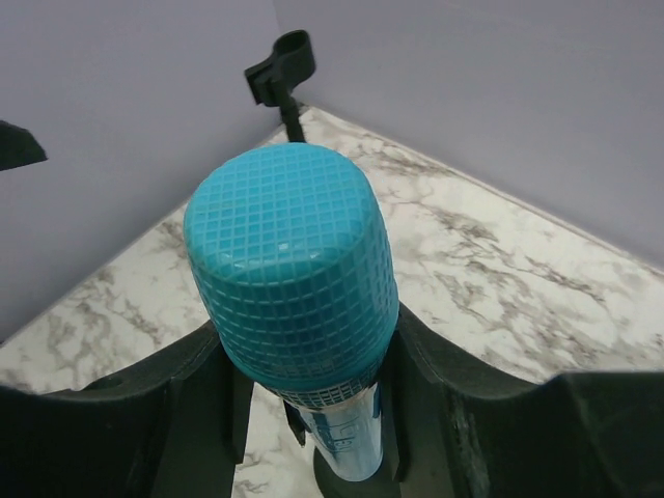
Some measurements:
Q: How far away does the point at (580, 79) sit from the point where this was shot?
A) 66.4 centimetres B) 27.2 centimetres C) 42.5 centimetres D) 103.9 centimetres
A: C
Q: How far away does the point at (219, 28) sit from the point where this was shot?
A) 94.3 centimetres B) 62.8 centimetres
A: B
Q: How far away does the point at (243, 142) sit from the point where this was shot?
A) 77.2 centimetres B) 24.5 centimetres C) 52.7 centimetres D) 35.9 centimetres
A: A
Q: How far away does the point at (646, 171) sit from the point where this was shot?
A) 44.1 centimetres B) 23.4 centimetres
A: A
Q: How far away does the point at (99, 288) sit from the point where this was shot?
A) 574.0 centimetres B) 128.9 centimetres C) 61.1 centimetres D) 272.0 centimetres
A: C
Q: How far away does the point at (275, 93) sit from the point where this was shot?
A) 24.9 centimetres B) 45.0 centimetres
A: B
